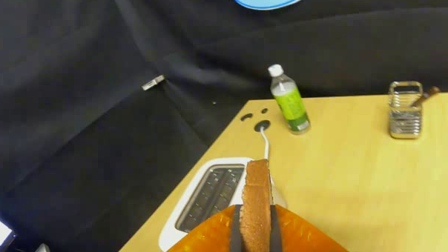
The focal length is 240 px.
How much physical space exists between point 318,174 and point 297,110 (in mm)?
197

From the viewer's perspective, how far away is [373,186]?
0.377 meters

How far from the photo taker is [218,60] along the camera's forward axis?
35.36 inches

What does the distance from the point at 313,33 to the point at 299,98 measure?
23.0cm

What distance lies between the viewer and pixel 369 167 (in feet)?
1.369

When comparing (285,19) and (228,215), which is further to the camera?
(285,19)

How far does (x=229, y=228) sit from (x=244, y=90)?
873mm

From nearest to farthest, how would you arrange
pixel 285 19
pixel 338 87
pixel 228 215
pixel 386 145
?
1. pixel 228 215
2. pixel 386 145
3. pixel 285 19
4. pixel 338 87

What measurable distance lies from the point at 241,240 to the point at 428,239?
35.4 centimetres

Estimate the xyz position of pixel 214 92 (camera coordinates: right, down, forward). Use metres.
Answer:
(-0.043, -0.168, 1.056)

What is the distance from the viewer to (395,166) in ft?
1.242

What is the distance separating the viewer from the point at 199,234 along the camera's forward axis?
0.109 m

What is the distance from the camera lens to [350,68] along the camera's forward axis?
618 mm

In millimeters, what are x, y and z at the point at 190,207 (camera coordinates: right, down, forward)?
(-53, 139, 340)

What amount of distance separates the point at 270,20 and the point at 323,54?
0.649 feet

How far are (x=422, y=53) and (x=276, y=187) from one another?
0.535 meters

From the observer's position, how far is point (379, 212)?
327 millimetres

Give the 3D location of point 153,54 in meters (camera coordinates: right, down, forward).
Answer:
(-0.323, -0.359, 1.019)

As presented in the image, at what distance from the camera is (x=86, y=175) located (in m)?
0.853

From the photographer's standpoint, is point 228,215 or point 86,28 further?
point 86,28

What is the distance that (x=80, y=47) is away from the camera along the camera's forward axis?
2.737 ft

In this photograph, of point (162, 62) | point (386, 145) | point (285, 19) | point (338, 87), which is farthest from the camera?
point (162, 62)

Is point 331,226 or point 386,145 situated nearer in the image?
point 331,226
